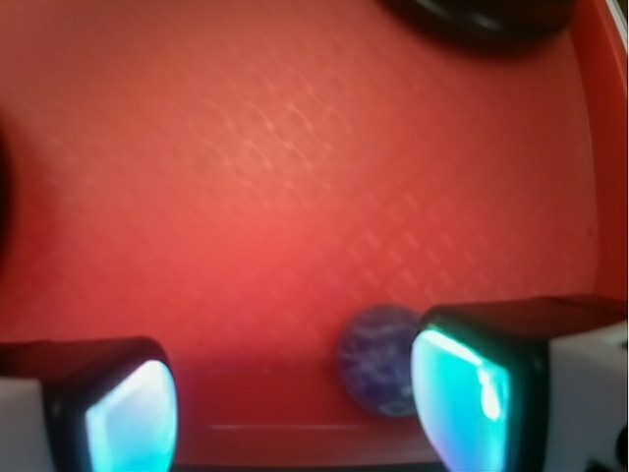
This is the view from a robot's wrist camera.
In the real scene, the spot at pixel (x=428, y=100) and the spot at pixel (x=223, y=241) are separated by 7.8 cm, point to point.
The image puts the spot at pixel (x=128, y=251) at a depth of 9.1 cm.
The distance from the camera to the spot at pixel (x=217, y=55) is 9.7 cm.
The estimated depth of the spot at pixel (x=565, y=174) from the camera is 10.3 cm.
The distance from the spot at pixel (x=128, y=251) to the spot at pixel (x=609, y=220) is 15.4 cm.
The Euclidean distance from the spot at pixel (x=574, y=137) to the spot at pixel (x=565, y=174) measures 1.5 cm.
